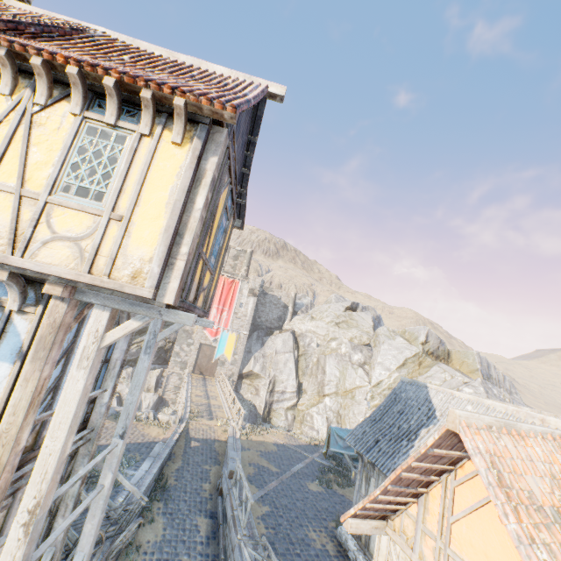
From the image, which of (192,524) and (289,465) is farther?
(289,465)

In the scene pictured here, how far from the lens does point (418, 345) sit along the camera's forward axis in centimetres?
3400

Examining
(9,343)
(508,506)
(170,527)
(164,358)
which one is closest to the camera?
(508,506)

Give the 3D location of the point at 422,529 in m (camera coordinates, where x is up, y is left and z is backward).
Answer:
(-4.80, -2.74, -5.40)

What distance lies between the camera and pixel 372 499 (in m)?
5.58

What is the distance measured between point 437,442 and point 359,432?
792cm

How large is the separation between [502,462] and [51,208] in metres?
7.46

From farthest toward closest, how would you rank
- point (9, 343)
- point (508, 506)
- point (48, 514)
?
point (48, 514)
point (9, 343)
point (508, 506)

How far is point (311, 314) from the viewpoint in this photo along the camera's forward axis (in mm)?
44281

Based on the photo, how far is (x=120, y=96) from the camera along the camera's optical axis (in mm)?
4230

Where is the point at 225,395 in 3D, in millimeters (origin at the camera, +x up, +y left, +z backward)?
(-11725, 5573, -28531)

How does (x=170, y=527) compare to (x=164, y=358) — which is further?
(x=164, y=358)

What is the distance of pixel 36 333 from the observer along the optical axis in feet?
13.8

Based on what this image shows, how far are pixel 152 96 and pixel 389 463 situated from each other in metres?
11.9

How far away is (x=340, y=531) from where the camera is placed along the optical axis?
10.8m

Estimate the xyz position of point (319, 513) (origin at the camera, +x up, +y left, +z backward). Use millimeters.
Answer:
(-10177, -1706, -12266)

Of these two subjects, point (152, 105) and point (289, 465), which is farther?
point (289, 465)

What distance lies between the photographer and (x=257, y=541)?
31.1ft

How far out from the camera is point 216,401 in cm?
2580

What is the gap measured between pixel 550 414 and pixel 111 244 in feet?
53.3

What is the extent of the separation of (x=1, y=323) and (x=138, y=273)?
2238mm

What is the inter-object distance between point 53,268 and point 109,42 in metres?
5.78

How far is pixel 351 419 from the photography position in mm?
30688
